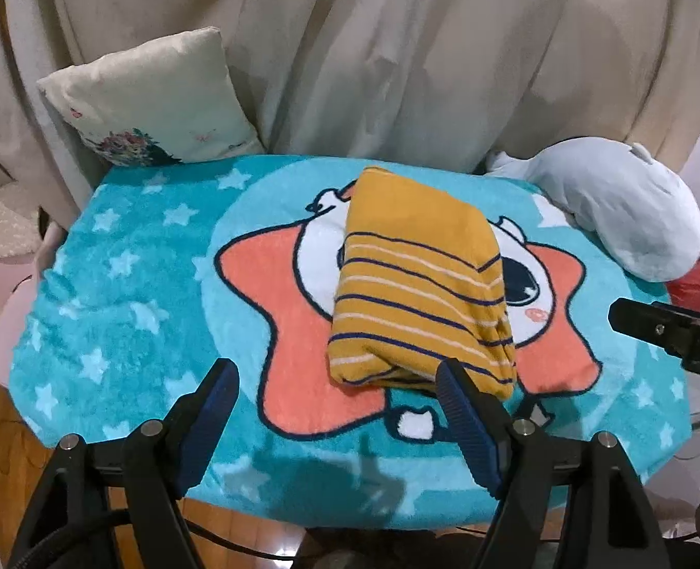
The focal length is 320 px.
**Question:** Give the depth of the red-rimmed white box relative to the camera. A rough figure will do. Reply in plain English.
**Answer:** I can't answer that: there isn't a red-rimmed white box in the photo.

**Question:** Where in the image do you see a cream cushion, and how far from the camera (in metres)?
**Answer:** (153, 101), 0.30 metres

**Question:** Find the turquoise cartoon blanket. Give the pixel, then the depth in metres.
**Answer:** (132, 291), 0.35 metres

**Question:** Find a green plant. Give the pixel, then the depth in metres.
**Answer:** I can't tell, because I don't see any green plant.

